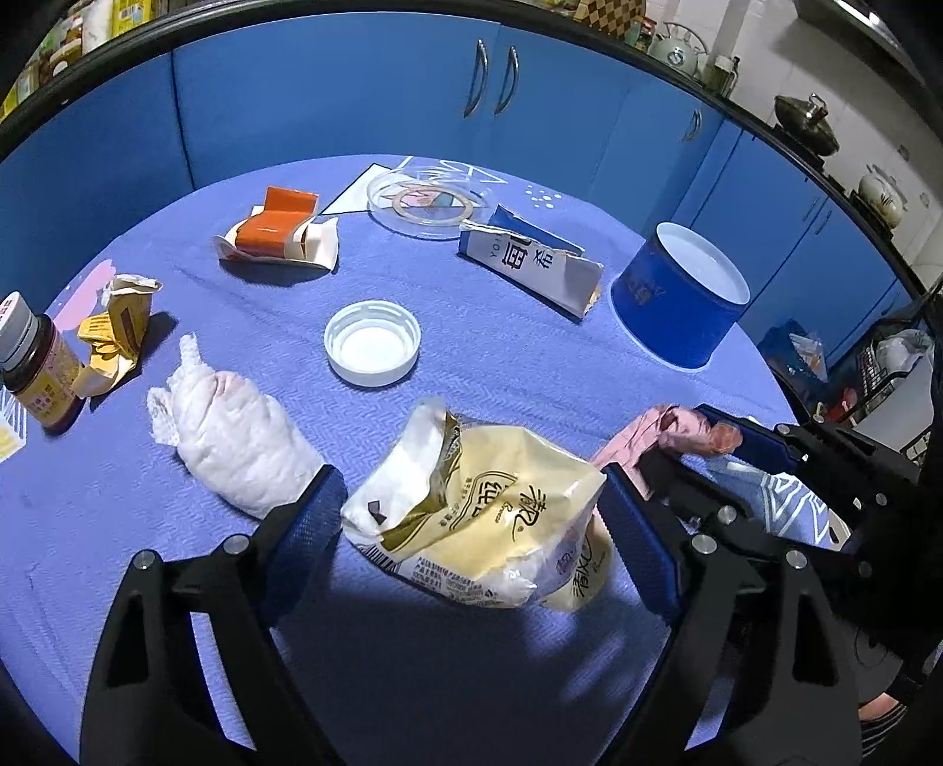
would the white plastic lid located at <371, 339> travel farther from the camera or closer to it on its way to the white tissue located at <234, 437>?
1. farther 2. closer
2. closer

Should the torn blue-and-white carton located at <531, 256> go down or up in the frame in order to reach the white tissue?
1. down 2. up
1. down

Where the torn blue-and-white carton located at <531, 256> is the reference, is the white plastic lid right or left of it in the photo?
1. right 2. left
2. left

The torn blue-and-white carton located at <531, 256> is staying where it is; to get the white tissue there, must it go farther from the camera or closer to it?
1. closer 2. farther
2. farther

